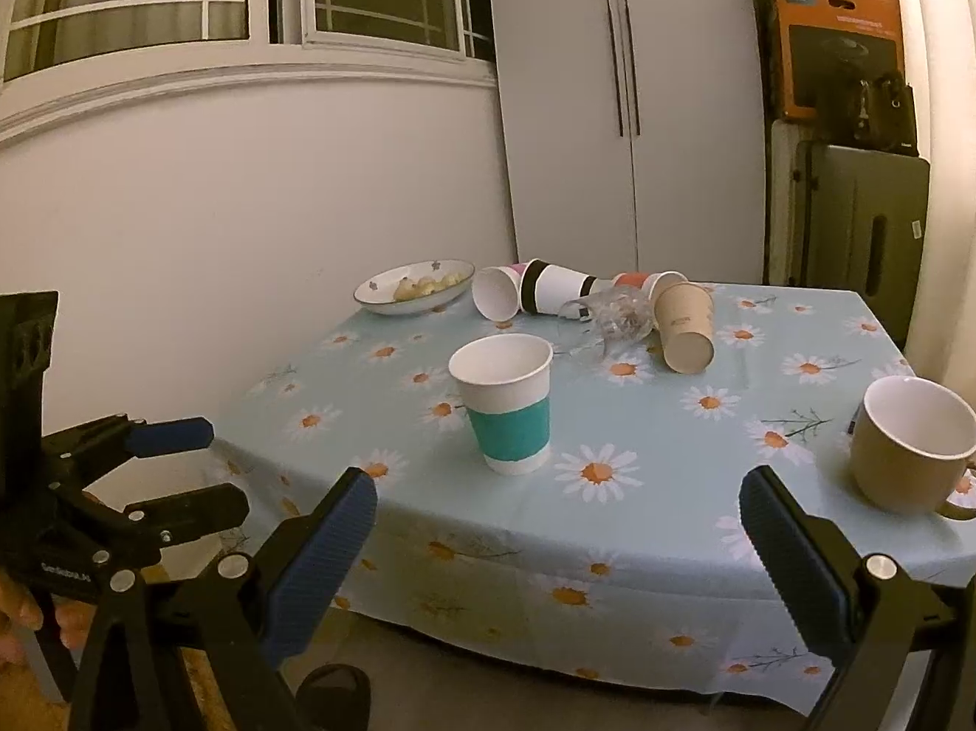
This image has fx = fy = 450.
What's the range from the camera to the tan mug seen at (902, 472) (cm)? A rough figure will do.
~22 centimetres
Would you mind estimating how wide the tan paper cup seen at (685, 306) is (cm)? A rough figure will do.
~5 centimetres
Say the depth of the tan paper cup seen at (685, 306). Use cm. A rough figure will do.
~45 centimetres
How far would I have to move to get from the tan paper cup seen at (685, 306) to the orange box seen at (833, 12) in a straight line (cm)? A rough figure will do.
~125 centimetres
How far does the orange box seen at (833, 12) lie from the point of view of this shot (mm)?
~870 millimetres
